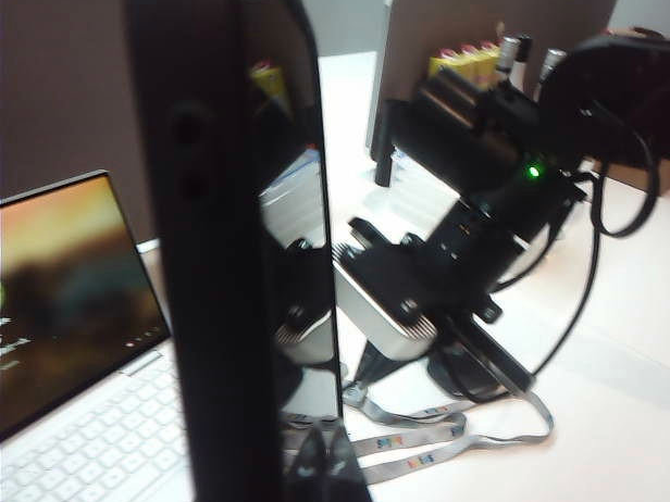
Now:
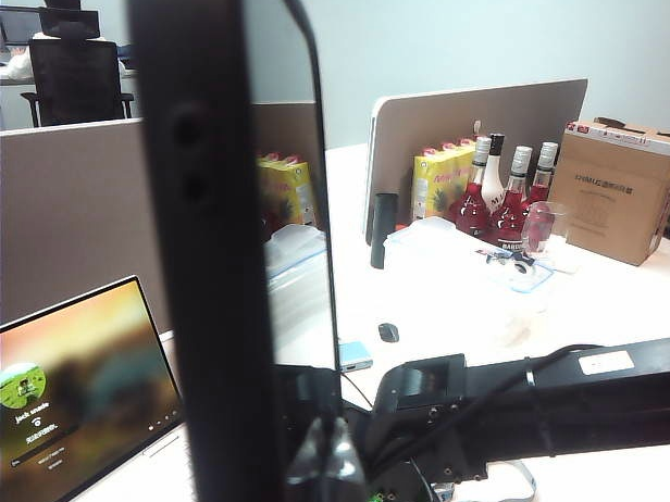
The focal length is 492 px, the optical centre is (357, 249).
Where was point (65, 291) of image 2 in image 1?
[26, 188]
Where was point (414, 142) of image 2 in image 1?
[431, 41]
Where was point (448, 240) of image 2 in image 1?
hidden
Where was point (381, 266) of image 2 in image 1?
[386, 184]
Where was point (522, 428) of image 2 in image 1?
moved
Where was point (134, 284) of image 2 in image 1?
[104, 181]
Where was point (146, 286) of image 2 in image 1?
[120, 187]
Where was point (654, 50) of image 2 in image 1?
out of view
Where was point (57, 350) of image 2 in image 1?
[11, 253]
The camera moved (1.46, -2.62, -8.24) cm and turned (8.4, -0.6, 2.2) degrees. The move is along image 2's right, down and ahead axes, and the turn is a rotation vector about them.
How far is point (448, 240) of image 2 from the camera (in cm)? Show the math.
Same point in image 1: hidden, so can't triangulate
Estimated depth: about 90.2 cm
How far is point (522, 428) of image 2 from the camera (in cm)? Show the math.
Same point in image 1: it moved, so can't triangulate
Estimated depth: about 26.5 cm
